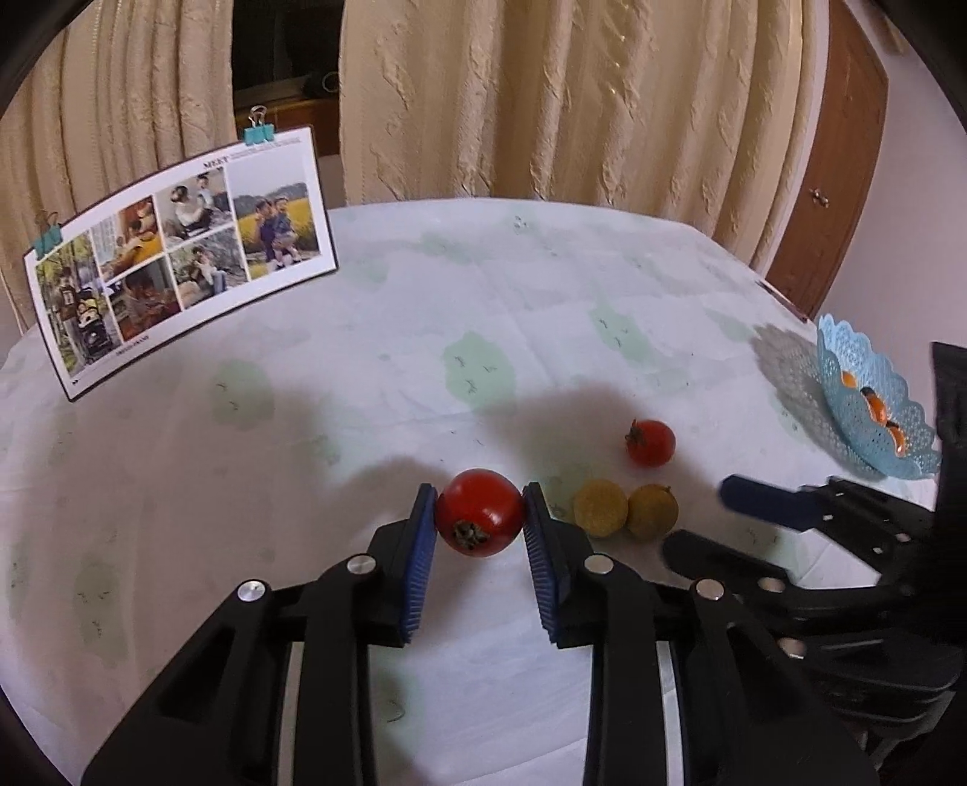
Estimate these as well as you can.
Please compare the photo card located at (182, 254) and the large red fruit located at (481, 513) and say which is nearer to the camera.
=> the large red fruit
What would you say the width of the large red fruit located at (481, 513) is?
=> 3 cm
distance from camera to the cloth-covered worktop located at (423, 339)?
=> 25 cm
